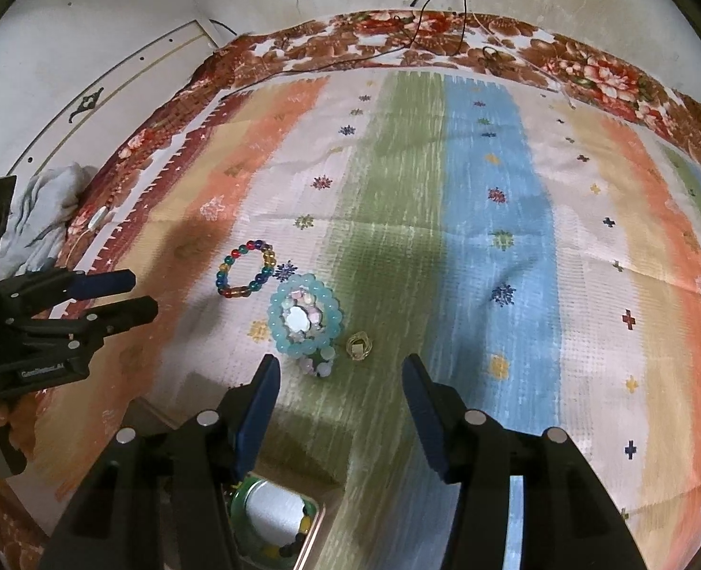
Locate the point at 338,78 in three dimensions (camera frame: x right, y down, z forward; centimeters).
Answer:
(-2.0, -41.1, 47.6)

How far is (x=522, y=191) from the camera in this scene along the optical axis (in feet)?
0.863

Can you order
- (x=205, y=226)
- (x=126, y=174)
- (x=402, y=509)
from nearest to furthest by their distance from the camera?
(x=402, y=509), (x=205, y=226), (x=126, y=174)

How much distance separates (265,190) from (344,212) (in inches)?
4.27

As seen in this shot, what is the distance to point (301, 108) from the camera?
42.8 centimetres

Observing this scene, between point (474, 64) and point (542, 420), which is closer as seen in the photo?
point (542, 420)

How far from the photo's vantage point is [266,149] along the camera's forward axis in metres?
0.373

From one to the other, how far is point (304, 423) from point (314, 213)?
0.201 meters

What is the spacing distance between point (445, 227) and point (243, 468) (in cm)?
24.7

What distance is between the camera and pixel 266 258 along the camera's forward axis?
27.2cm

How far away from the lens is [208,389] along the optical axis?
21.1 centimetres

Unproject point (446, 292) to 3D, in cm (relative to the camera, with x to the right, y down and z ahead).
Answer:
(7.7, 0.6, 22.5)

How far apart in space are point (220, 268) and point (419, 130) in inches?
11.93

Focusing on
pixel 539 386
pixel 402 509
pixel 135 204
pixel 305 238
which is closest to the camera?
pixel 402 509

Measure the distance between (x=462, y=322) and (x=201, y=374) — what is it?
0.218 m

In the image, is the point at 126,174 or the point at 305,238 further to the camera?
the point at 126,174

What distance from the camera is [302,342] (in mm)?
221

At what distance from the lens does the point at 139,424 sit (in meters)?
0.142

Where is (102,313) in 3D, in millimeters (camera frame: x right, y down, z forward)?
(-143, 15, 123)

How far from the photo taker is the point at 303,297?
243 mm

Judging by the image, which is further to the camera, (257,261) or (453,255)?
(257,261)

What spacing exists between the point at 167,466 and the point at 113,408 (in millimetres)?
247

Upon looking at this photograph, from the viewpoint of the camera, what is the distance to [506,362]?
186 mm
